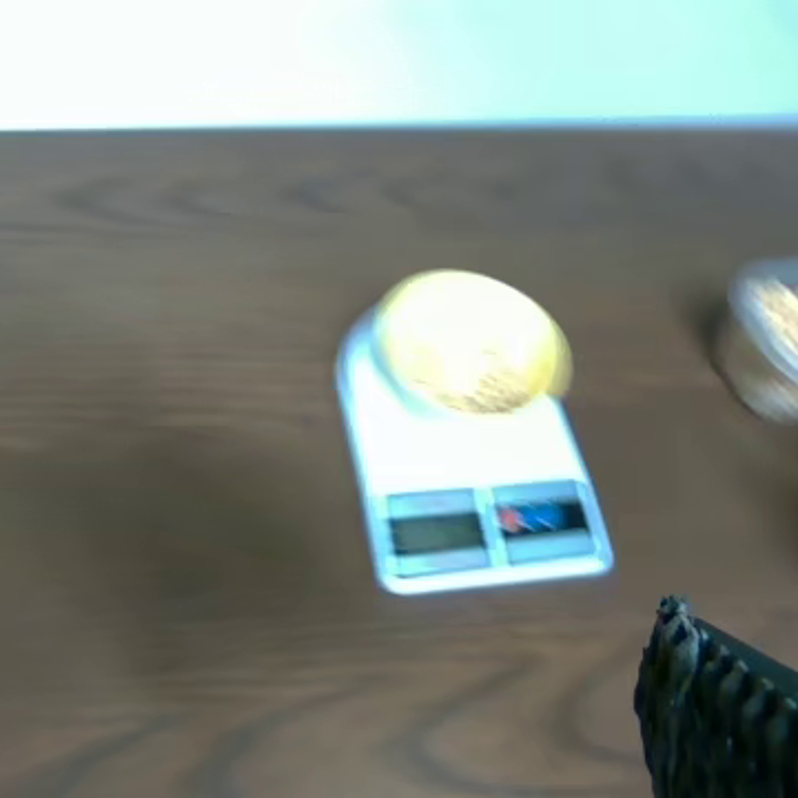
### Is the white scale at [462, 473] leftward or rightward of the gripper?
Right!

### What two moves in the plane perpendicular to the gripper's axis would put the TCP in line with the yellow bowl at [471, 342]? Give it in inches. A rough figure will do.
Shift 5 inches right and 5 inches down.

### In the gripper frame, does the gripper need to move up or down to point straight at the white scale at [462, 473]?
Shift down.

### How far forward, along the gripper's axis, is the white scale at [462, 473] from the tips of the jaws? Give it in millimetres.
It's 338 millimetres.

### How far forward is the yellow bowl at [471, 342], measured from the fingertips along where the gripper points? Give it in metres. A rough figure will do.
Something like 0.41 metres.

